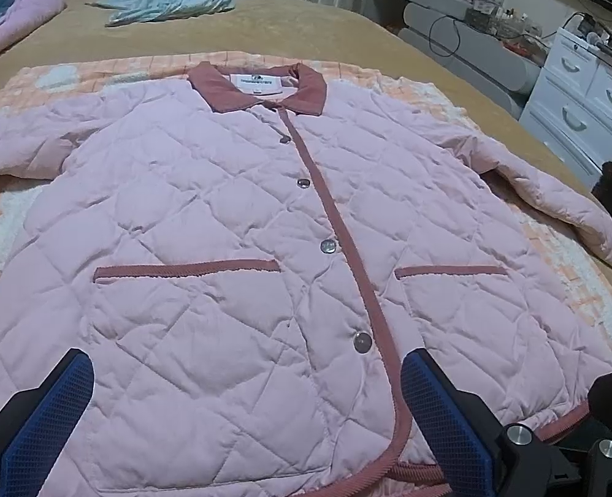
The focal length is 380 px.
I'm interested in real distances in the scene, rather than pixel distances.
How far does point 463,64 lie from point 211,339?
80.78 inches

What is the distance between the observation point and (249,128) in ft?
1.605

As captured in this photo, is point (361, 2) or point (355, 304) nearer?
point (355, 304)

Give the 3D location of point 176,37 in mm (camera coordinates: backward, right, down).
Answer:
(-837, -320, -559)

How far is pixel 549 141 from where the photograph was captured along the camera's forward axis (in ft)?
4.449

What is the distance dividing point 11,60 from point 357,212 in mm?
942

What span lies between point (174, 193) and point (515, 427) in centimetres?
34.3

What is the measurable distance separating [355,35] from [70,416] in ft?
4.398

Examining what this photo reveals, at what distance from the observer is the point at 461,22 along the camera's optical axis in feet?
5.756

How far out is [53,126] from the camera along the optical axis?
38.9 centimetres

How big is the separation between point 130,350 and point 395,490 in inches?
8.17

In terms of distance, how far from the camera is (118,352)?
218mm

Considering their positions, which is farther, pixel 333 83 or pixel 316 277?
pixel 333 83

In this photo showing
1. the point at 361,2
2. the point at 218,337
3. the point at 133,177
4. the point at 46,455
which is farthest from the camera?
the point at 361,2

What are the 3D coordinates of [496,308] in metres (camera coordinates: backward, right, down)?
(-0.320, 0.181, 0.055)

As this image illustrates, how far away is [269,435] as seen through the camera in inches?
8.23

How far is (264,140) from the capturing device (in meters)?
0.473

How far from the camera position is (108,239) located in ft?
0.927

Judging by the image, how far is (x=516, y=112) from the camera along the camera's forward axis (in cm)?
150.3

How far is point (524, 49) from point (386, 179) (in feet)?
5.455

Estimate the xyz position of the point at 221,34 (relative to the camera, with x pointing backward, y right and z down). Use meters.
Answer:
(-0.906, -0.212, -0.597)

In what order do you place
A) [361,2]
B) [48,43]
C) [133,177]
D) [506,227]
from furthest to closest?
[361,2] → [48,43] → [506,227] → [133,177]

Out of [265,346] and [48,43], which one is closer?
[265,346]
